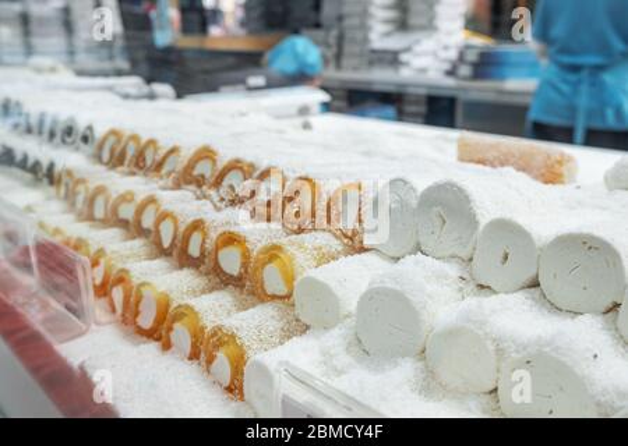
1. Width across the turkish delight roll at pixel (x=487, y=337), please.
It's about 5.4 centimetres across.
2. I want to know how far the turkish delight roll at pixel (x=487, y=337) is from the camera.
I'd say 58.1 centimetres.
